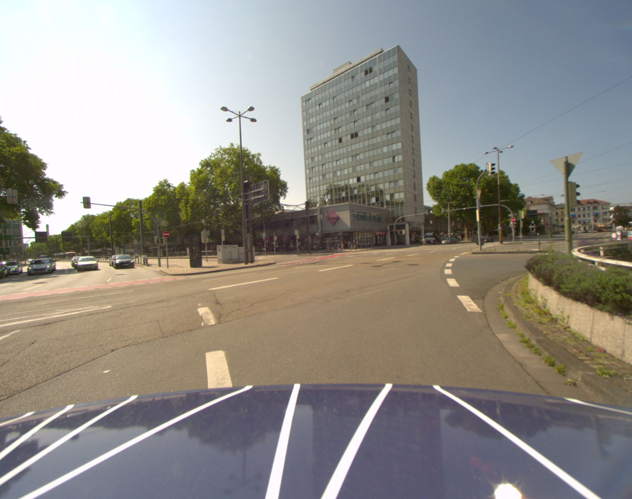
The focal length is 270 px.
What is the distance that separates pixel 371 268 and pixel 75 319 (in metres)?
12.4

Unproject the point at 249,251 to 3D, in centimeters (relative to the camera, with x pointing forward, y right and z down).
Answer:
(2356, -593, 16)

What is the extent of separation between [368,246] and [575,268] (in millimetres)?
51864

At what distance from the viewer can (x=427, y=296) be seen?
789 cm

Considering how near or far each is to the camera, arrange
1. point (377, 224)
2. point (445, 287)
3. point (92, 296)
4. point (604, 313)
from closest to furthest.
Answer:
1. point (604, 313)
2. point (445, 287)
3. point (92, 296)
4. point (377, 224)

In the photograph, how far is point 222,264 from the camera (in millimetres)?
23802

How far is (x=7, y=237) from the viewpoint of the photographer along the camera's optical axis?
234 ft

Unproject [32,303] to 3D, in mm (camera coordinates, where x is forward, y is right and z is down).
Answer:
(9226, -10368, 1972)

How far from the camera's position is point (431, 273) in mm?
12518

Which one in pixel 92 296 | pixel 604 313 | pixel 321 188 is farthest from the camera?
pixel 321 188

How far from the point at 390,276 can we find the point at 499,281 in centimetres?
381

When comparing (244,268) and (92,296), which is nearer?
(92,296)

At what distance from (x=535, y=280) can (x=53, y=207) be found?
51.5 meters

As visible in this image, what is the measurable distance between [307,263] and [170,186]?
62.2m

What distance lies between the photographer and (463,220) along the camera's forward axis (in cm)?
7942

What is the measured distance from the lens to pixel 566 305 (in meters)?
4.07

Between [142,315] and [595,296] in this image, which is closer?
[595,296]

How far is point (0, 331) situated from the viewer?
18.6 feet

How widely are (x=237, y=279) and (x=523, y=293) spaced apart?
10711mm

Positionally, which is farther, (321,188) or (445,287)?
(321,188)

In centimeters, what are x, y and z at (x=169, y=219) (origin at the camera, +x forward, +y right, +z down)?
(6426, -3623, -736)

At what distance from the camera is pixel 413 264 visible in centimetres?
1603

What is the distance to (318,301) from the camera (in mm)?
7512
